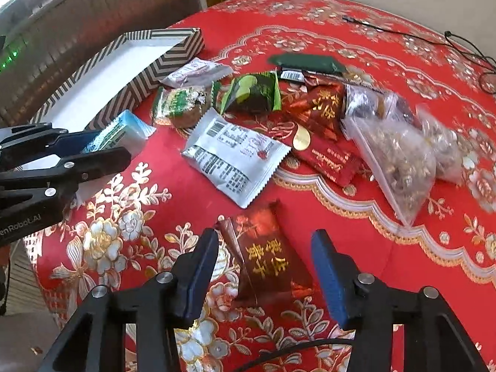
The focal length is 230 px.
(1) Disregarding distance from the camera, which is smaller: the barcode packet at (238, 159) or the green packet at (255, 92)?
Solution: green packet
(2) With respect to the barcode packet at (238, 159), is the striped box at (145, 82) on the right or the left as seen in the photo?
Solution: left
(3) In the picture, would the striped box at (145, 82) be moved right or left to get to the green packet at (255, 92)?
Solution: right
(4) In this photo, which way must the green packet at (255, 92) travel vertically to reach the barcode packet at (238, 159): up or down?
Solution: down
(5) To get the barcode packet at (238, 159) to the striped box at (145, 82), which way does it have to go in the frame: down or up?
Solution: up
